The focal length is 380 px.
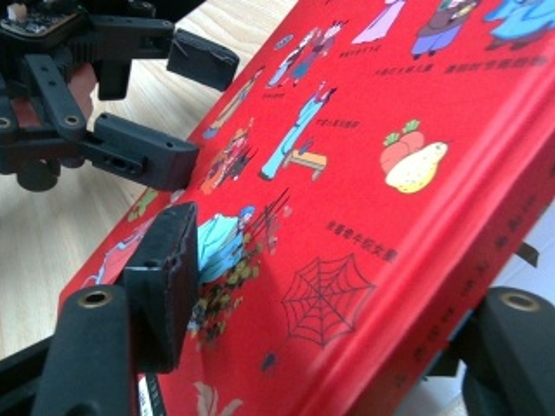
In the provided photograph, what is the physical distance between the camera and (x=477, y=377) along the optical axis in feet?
0.218

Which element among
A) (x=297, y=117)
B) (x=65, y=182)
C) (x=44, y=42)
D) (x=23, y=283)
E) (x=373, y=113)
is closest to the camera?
(x=373, y=113)

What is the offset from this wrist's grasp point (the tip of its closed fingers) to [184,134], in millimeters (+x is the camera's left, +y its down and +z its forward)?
(62, -56, 135)

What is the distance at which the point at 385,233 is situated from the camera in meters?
0.062

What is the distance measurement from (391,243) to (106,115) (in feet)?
0.421

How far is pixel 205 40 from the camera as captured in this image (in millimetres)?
220

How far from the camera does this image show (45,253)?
229mm

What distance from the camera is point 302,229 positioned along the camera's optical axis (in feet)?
0.258

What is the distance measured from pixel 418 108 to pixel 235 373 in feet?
0.201

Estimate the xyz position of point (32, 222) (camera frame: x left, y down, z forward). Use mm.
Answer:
(173, 10, 252)

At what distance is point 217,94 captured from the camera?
0.259m

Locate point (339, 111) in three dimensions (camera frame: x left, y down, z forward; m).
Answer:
(-0.015, -0.024, 0.095)

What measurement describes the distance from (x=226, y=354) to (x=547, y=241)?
0.130 metres

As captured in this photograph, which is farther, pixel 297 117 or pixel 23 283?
pixel 23 283

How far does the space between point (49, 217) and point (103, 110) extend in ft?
0.338

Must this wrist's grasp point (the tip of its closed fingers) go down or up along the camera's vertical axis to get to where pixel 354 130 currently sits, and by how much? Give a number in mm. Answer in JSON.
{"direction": "up", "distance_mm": 24}

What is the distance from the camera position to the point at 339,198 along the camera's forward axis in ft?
0.249

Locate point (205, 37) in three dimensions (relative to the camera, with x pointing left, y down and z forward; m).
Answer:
(0.060, -0.142, 0.309)

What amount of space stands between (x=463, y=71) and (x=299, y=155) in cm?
4.0

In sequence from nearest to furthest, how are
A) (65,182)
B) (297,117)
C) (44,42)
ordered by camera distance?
(297,117) < (44,42) < (65,182)

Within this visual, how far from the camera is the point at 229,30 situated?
30.1 centimetres

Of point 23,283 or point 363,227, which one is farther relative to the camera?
point 23,283

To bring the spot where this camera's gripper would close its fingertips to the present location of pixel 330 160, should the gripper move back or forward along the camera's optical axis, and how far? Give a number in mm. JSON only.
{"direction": "back", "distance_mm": 27}

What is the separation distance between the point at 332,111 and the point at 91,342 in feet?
0.245

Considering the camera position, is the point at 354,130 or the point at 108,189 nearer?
the point at 354,130

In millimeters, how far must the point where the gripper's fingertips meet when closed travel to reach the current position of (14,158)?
97

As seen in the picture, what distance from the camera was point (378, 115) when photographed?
0.082 m
